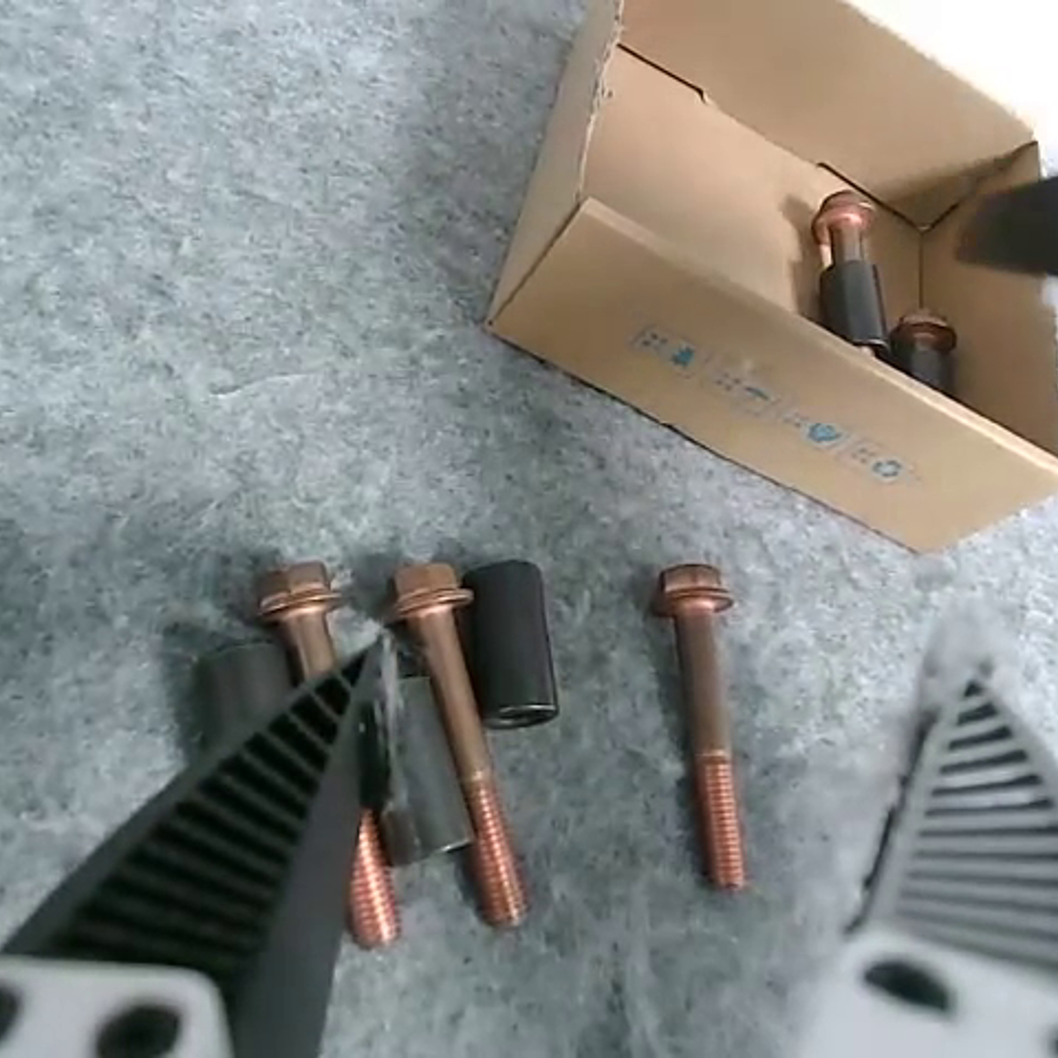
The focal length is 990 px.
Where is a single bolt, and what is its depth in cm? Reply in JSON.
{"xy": [704, 730], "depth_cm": 22.6}
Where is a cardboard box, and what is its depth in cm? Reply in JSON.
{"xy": [779, 408], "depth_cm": 25.4}
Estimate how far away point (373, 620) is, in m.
0.211
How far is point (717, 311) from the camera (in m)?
0.233
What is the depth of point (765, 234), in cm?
32.7
